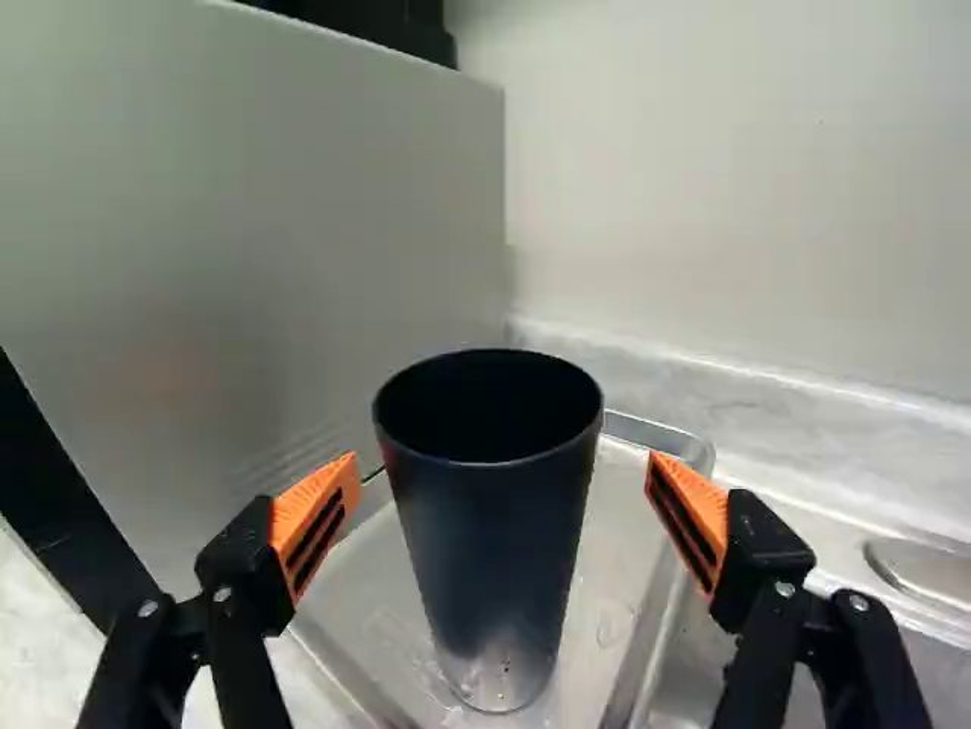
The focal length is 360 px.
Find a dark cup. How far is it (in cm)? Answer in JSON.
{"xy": [487, 432], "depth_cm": 18.8}
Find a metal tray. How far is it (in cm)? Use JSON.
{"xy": [361, 623], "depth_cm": 22.6}
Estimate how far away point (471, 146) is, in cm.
29.8
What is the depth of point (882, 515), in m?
0.294
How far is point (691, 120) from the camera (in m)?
0.305
